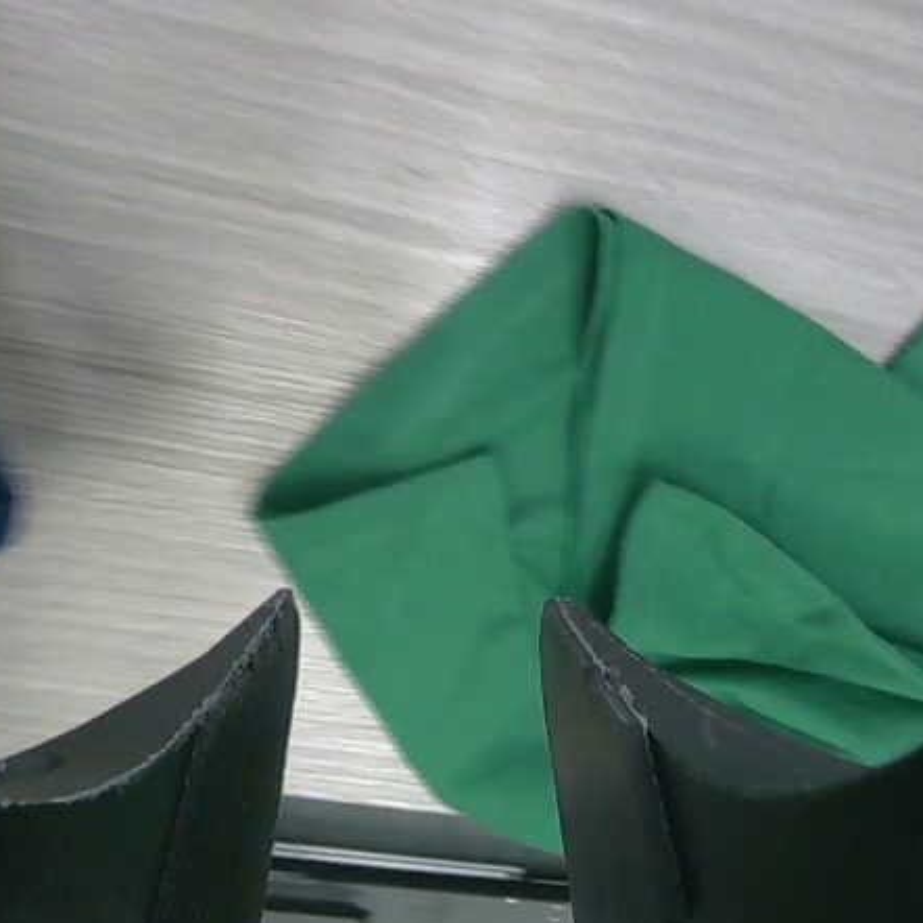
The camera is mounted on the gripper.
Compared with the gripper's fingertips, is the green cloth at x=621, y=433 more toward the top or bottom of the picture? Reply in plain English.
The green cloth at x=621, y=433 is nearer the top of the picture than the gripper's fingertips.
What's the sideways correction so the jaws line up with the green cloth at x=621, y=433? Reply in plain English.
Just about 70 millimeters to the right.
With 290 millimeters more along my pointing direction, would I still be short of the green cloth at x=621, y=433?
No.
